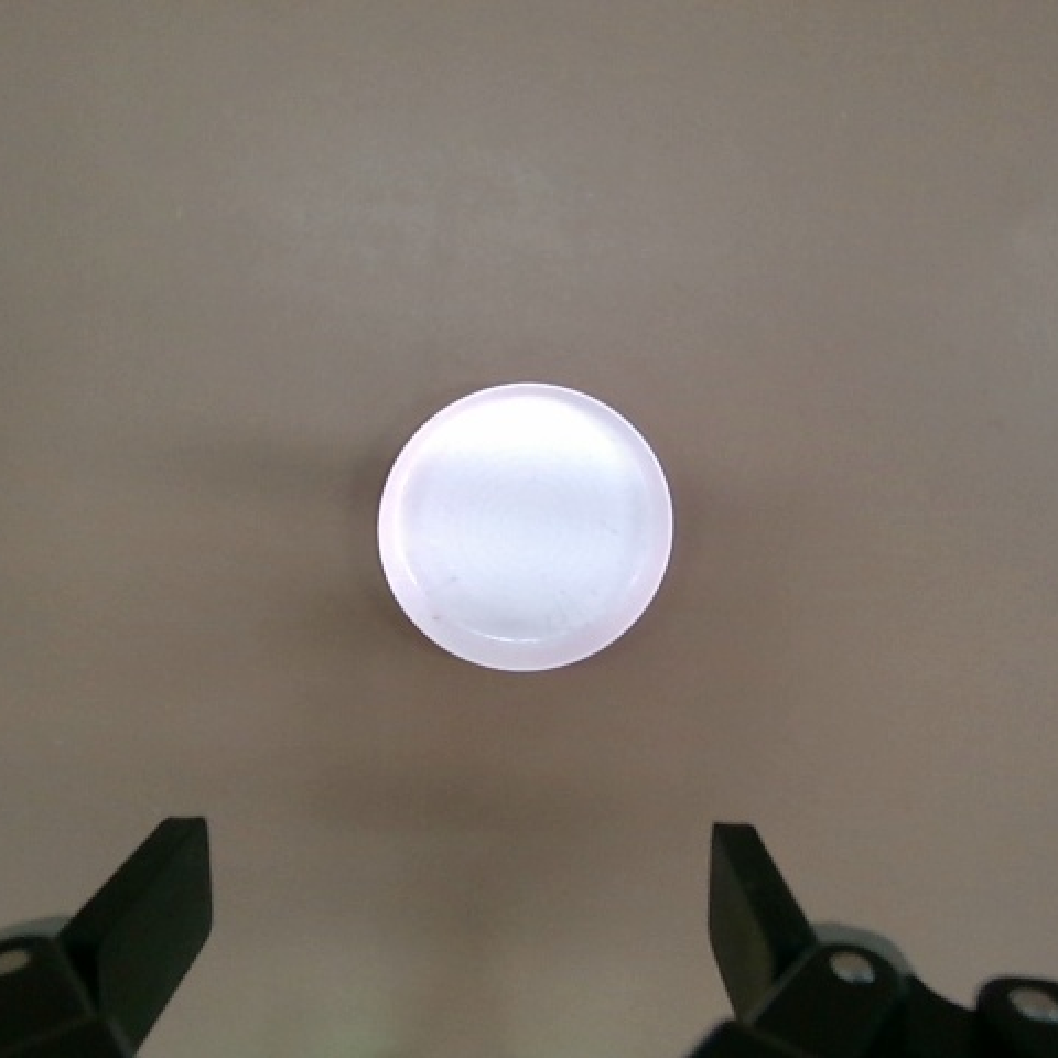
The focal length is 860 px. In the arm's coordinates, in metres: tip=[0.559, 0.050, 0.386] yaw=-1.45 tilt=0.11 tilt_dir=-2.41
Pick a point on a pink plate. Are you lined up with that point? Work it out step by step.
Pink plate: pixel (525, 523)
Where the gripper would land: (461, 503)
Gap right in the image ≈ 0.041 m
Gap up in the image ≈ -0.014 m
Image right, in the arm's axes = (cos(yaw), sin(yaw)) = (cos(-1.45), sin(-1.45)) = (0.121, -0.993)
Image up, in the arm's axes = (-sin(yaw), cos(yaw)) = (0.993, 0.121)
Move = gap right × image right + gap up × image up = 0.041 × (0.121, -0.993) + (-0.014) × (0.993, 0.121) = (-0.009, -0.042) m
Goal = tip + move = (0.559, 0.050) + (-0.009, -0.042) = (0.550, 0.008) m
Distance to move = √((-0.009)² + (-0.042)²) = 0.043 m
Lined up (within 0.02 m)? 0.043 ≥ 0.02, so no
